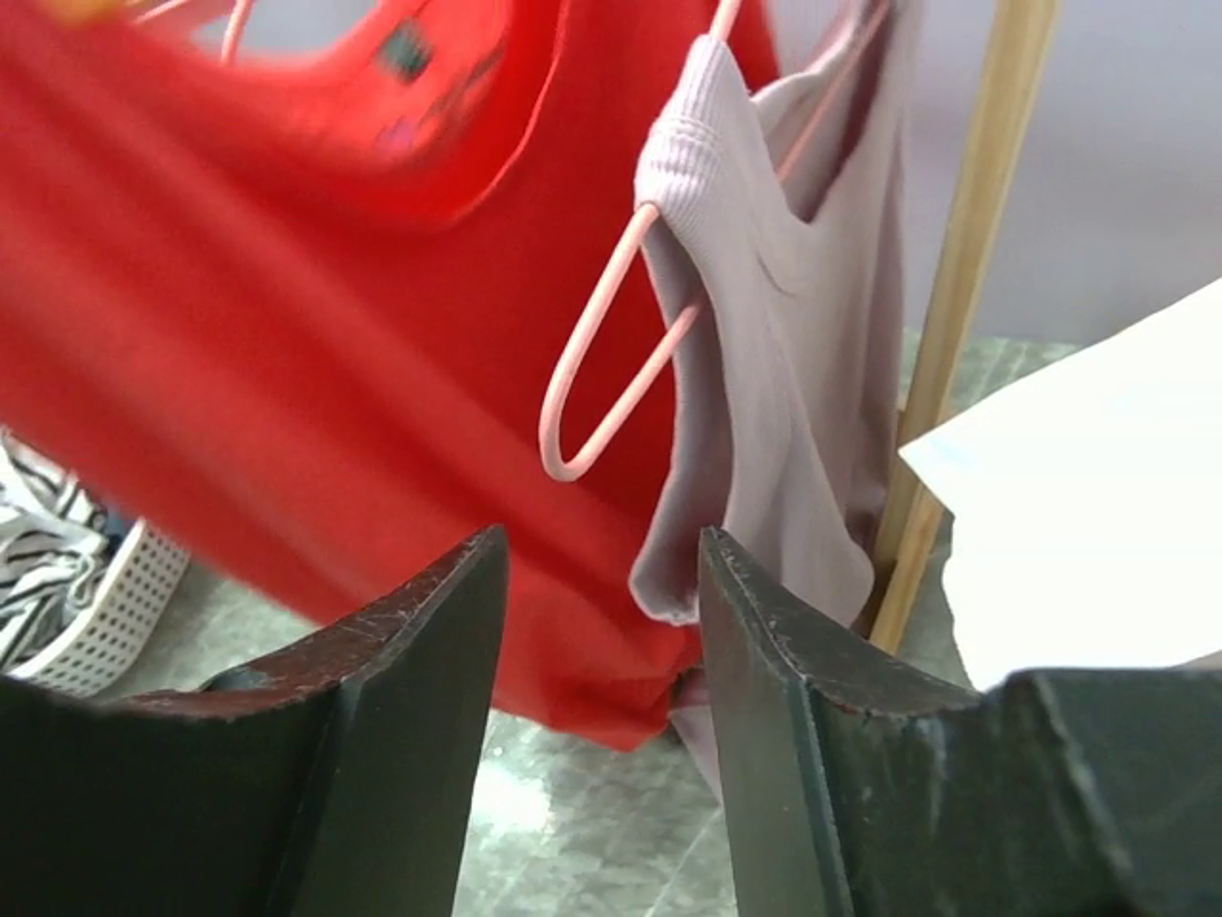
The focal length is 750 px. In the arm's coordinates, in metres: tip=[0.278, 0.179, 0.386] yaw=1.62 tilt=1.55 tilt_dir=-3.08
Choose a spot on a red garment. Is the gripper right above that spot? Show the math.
Red garment: pixel (287, 333)
Where the gripper would land: (728, 878)
Gap right in the image ≈ -0.112 m
Gap up in the image ≈ 0.103 m
Image right, in the arm's axes = (cos(yaw), sin(yaw)) = (cos(1.62), sin(1.62)) = (-0.049, 0.999)
Image up, in the arm's axes = (-sin(yaw), cos(yaw)) = (-0.999, -0.049)
Move = gap right × image right + gap up × image up = -0.112 × (-0.049, 0.999) + 0.103 × (-0.999, -0.049) = (-0.097, -0.117) m
Goal = tip + move = (0.278, 0.179) + (-0.097, -0.117) = (0.181, 0.062) m
Distance to move = √((-0.097)² + (-0.117)²) = 0.152 m
Lined up (within 0.02 m)? 0.152 ≥ 0.02, so no
